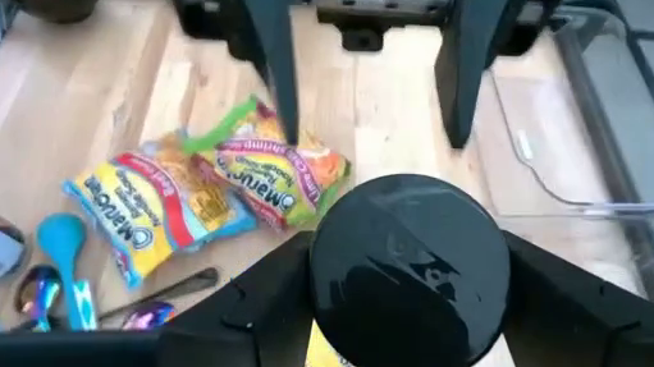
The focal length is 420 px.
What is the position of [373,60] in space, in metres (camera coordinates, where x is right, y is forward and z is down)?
(0.061, 0.533, -0.160)

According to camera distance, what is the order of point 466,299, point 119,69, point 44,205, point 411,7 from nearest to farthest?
point 466,299 < point 411,7 < point 44,205 < point 119,69

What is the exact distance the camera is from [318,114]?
19.13 inches

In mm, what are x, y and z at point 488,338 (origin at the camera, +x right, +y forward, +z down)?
(31, 77, 30)

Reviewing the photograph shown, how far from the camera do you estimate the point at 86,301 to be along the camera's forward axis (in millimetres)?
360

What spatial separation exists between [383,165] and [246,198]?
15.7cm

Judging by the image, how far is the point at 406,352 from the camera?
78 millimetres

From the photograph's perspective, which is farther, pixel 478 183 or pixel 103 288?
pixel 478 183

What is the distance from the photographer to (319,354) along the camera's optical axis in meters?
0.315

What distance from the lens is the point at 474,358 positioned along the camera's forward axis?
77 millimetres

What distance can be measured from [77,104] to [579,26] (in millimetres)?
665

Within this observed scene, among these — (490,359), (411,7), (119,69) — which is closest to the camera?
(411,7)

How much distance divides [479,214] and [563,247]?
408 mm

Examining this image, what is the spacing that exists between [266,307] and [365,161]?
39.8cm

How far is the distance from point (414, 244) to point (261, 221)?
1.140ft

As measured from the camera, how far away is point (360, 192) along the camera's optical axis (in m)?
0.086

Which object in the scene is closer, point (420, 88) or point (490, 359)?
point (490, 359)

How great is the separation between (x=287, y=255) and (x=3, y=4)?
0.611 m

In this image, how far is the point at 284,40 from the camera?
0.158m

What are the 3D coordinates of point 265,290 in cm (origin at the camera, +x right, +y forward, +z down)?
(-1.0, 7.2, 1.8)

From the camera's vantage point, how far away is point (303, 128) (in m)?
0.475

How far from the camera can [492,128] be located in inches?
19.29

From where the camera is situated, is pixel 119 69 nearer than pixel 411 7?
No
